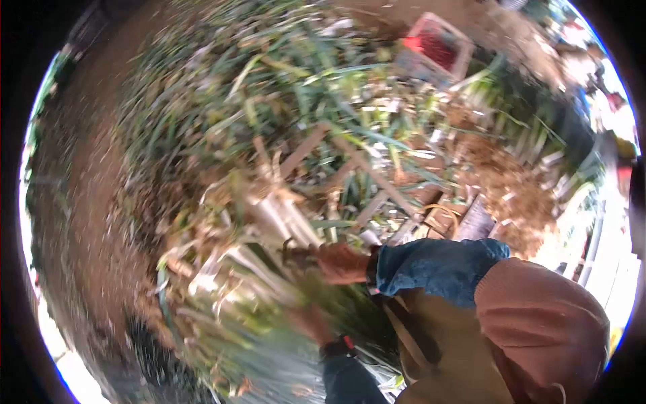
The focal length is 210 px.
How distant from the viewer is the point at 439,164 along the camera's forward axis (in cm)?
108.0

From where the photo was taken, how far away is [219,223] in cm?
54.9

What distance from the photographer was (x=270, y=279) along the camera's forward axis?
55.4 cm

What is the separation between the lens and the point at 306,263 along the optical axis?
47.4cm

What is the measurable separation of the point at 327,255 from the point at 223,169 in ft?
1.925

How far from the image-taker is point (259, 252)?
58.1 centimetres

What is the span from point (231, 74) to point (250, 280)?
968mm

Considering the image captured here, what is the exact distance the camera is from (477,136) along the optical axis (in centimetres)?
93.8

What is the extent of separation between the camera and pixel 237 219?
1.876 feet

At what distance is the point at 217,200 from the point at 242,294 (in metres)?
0.292

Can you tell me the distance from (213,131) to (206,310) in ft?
2.497

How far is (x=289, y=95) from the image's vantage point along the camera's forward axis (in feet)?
2.892

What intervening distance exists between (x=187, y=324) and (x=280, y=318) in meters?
0.372

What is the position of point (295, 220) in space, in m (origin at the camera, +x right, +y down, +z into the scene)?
(-0.110, 0.040, 0.632)

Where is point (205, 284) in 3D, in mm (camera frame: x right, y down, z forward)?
(-374, 231, 505)

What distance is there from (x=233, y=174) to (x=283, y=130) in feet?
1.355

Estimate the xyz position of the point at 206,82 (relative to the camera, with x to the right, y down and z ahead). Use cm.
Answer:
(-64.6, -64.6, 78.1)

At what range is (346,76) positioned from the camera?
35.41 inches
